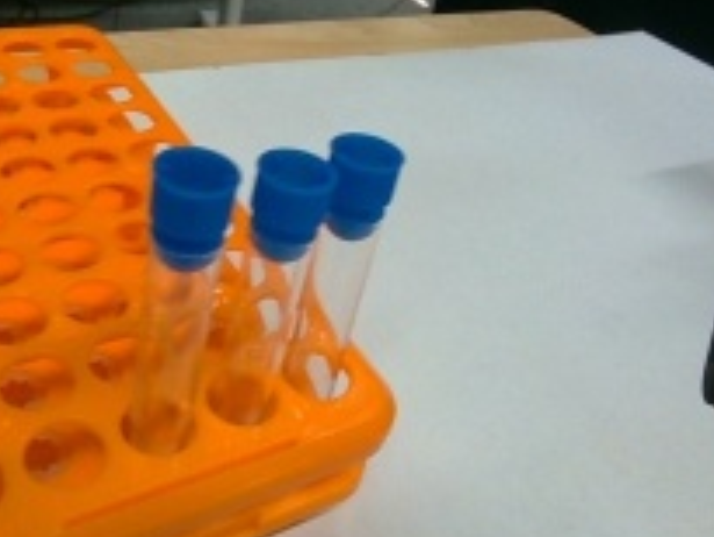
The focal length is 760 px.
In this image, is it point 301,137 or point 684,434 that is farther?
point 301,137

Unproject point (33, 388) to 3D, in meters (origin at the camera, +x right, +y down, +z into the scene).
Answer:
(-0.080, 0.030, 0.181)

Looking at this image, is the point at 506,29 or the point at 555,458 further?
the point at 506,29

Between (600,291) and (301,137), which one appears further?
(301,137)

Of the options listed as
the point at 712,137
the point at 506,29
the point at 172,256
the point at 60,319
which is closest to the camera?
the point at 172,256

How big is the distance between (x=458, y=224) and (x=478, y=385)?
4.01 inches

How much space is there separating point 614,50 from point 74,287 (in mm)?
519

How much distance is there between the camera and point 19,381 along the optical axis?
0.18 meters

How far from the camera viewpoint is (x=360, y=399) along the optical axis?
19.9 cm

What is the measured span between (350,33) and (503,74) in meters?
0.13

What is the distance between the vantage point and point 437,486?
24.5 centimetres

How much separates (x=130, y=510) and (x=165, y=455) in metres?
0.01

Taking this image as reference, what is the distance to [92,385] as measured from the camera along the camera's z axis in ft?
0.59

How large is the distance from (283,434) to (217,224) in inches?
2.73

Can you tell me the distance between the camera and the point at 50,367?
184 millimetres

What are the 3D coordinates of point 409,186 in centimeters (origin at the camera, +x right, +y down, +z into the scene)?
(2.5, -4.1, 38.1)

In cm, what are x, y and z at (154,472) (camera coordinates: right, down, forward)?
(-4.6, 4.6, 16.8)

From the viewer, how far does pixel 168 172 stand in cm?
13.4

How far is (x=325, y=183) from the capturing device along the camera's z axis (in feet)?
0.49

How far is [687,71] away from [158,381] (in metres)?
0.56

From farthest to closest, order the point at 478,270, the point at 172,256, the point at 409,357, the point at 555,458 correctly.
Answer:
1. the point at 478,270
2. the point at 409,357
3. the point at 555,458
4. the point at 172,256

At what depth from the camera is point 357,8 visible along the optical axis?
226.2 cm

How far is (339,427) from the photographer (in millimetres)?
191
